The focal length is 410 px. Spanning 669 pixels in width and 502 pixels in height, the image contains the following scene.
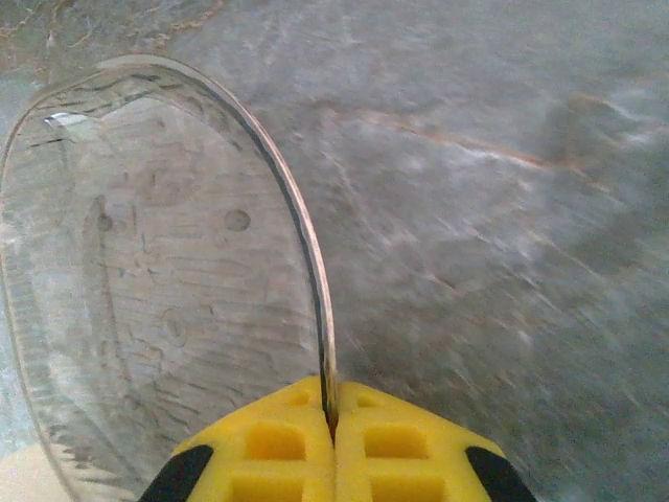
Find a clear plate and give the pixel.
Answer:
(157, 282)

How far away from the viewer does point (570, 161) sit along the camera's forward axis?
0.224 feet

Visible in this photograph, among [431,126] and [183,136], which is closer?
[431,126]

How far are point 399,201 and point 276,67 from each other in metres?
0.044

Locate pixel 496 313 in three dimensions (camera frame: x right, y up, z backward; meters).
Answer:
(0.030, -0.013, -0.079)

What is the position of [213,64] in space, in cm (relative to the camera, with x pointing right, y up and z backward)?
(-3.2, 4.7, -10.5)

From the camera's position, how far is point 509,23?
6.9cm

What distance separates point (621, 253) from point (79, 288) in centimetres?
16.9

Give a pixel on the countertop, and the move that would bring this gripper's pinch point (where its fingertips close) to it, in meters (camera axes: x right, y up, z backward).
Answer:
(502,209), offset (0.030, 0.042, 0.018)

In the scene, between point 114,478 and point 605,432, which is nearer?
point 605,432

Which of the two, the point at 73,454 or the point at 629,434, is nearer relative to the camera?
the point at 629,434

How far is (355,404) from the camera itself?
79 mm

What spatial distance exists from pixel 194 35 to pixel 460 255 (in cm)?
8.8

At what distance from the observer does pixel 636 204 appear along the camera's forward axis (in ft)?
0.212

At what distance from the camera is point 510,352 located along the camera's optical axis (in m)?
0.079

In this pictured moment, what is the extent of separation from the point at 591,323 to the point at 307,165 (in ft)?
0.215

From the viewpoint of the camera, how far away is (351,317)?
96 mm

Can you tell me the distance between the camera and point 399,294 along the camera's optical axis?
0.291 feet

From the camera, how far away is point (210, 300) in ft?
0.394
